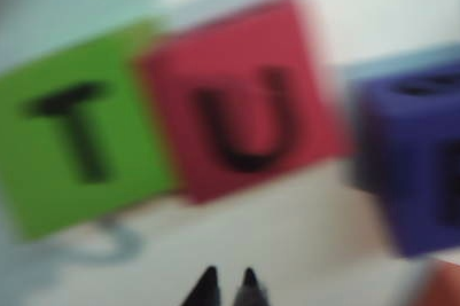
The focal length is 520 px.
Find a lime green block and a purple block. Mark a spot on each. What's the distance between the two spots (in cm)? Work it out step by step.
Lime green block: pixel (68, 133), depth ≈ 15.0 cm
Purple block: pixel (455, 131), depth ≈ 15.3 cm
Offset across the image ≈ 11.2 cm
Depth offset = 15.3 − 15.0 = 0.3 cm
Distance = √(offset across the image² + depth offset²) = √(11.2² + 0.3²) = 11.2 cm
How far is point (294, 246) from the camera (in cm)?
21.8
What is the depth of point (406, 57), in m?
0.200
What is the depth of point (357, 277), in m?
0.223
